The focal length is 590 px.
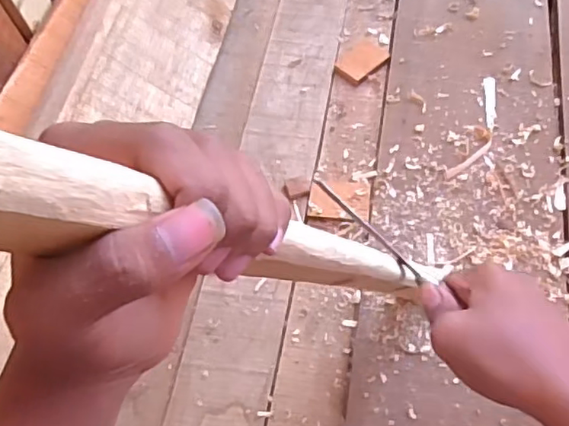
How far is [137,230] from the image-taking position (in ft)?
0.601

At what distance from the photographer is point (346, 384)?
52.4 centimetres

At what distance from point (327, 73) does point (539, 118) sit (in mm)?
249

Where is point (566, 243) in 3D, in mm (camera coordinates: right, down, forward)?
(280, 31, 561)

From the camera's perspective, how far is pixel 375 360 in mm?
524

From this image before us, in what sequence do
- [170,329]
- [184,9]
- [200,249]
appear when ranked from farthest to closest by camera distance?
[184,9] > [170,329] > [200,249]

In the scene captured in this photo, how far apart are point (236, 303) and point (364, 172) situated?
0.193 meters

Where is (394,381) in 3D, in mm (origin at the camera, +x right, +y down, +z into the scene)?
(97, 149, 514)

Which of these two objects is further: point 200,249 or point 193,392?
point 193,392

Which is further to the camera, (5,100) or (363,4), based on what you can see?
(363,4)

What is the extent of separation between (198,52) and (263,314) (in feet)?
1.034

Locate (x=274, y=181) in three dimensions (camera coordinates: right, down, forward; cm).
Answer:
(-1.0, -3.4, 62.5)

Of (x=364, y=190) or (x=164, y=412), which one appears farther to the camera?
(x=364, y=190)

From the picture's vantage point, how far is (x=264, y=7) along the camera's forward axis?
747 mm

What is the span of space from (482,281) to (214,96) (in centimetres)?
42.9

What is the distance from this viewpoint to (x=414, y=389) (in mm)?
509

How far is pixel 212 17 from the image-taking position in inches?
27.69

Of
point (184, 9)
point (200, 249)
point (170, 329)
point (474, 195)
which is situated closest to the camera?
point (200, 249)

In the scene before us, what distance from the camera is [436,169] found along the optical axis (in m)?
0.611

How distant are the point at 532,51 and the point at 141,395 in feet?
1.895

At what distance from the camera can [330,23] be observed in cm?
73.2

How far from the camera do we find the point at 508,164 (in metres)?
0.607
